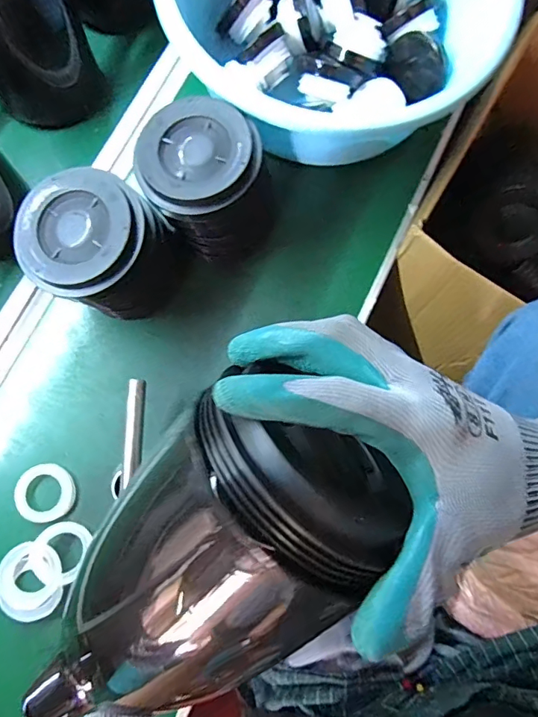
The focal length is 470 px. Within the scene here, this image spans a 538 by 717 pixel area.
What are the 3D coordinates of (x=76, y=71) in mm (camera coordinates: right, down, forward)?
(-227, -337, 550)

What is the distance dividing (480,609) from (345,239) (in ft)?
1.432

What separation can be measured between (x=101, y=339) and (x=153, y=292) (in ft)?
0.262

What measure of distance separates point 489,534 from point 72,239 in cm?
40.1

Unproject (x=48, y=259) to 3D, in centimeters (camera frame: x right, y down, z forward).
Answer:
(-20.2, -9.1, 42.5)

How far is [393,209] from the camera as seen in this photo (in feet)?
1.994

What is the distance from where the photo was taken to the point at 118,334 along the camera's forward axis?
534 millimetres

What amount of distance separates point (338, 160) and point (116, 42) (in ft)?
1.150

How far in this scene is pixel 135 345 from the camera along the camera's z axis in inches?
21.11

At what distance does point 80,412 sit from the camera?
503 mm

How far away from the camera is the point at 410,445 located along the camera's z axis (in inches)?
7.82

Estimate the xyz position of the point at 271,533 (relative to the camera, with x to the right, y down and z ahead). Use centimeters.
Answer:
(0.1, 6.9, 18.4)

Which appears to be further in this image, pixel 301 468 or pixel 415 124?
pixel 415 124

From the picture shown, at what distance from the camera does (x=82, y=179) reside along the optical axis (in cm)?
42.9

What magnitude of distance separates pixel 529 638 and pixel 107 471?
424mm

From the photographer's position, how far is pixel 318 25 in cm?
57.4

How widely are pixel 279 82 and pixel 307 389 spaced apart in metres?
0.510

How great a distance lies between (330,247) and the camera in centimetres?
59.7

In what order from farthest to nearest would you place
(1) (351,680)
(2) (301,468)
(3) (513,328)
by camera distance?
(3) (513,328) → (1) (351,680) → (2) (301,468)

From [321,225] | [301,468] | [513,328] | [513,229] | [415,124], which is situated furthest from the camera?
[513,229]

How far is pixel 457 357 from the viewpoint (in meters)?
0.625

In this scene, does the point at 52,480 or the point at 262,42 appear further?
the point at 262,42
